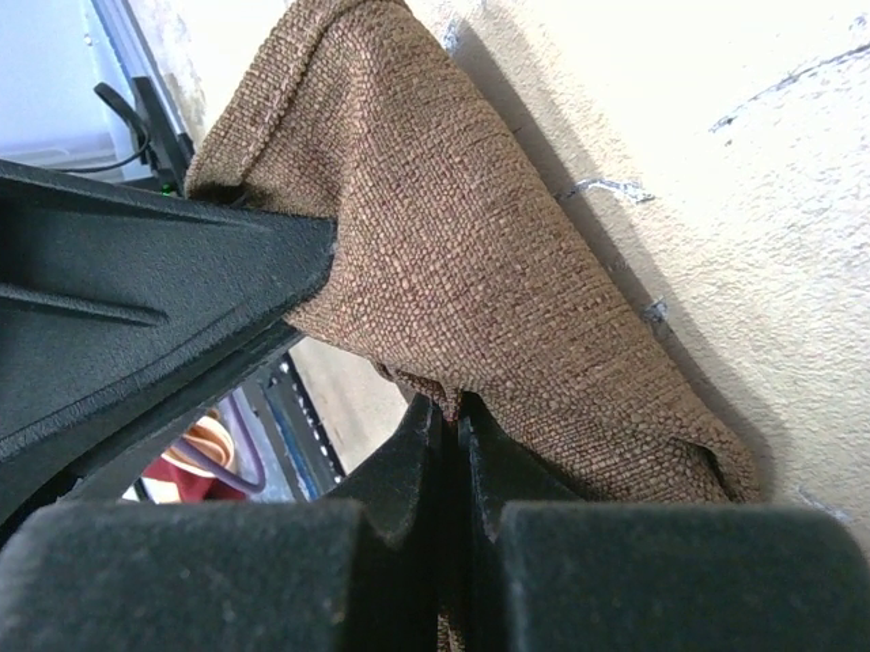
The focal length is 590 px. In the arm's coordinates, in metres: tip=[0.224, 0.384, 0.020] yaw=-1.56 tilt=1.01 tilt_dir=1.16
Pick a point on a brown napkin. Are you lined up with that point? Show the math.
Brown napkin: pixel (360, 139)
Spot straight below the gripper: (483, 383)
Error right in the picture ≈ 0.002 m
Error up in the picture ≈ 0.066 m
Picture right, in the arm's axes = (cos(yaw), sin(yaw)) = (cos(-1.56), sin(-1.56)) = (0.011, -1.000)
Picture up, in the arm's axes = (-sin(yaw), cos(yaw)) = (1.000, 0.011)
Move = error right × picture right + error up × picture up = 0.002 × (0.011, -1.000) + 0.066 × (1.000, 0.011) = (0.066, -0.001) m
Goal = tip + move = (0.224, 0.384) + (0.066, -0.001) = (0.290, 0.383) m
Distance to move = √(0.066² + (-0.001)²) = 0.066 m
Lined up (within 0.02 m)? 0.066 ≥ 0.02, so no
